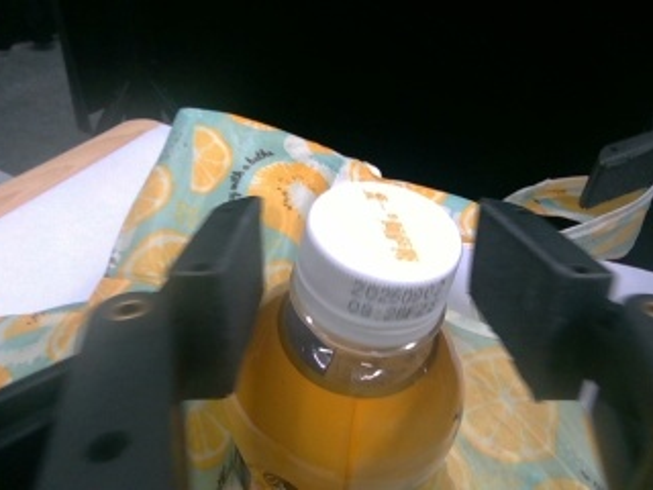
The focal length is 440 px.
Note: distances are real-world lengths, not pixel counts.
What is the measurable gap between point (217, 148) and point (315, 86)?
0.916 m

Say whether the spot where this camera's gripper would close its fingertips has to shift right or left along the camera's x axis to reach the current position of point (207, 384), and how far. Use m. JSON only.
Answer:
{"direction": "left", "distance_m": 0.029}

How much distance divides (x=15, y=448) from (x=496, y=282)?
0.282 feet

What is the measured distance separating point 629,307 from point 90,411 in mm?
79

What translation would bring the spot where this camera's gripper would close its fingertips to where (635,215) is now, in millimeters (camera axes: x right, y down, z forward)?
(128, -8, 81)

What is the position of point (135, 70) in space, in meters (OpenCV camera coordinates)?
(-0.529, -0.485, 1.240)

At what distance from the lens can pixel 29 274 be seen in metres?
0.275

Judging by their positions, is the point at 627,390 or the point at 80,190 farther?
the point at 80,190

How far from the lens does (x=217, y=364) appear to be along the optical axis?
7.9 centimetres

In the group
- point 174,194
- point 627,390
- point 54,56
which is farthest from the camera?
point 54,56

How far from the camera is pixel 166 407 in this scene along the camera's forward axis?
2.08 inches

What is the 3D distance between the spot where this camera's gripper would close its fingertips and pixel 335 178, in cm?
12.5

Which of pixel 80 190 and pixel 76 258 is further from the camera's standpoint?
pixel 80 190

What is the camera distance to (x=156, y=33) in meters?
1.167

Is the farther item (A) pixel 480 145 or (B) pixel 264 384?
(A) pixel 480 145

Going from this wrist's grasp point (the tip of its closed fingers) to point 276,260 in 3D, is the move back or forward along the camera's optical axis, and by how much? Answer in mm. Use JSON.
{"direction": "forward", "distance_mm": 70}

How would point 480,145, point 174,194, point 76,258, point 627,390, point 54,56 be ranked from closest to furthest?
point 627,390 < point 174,194 < point 76,258 < point 480,145 < point 54,56

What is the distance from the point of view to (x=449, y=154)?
0.984 meters

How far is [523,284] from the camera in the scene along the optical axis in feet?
0.271

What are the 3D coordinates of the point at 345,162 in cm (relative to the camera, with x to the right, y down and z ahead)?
(1.1, -4.6, 24.7)

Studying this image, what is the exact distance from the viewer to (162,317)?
0.070 meters

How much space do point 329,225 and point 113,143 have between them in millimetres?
395

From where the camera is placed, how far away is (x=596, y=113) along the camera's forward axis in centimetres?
82.2

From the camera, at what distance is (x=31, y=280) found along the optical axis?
0.889 feet

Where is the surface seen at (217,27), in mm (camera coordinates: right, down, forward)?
(-267, -533, 1089)

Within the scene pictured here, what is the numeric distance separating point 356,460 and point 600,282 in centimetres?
5.8
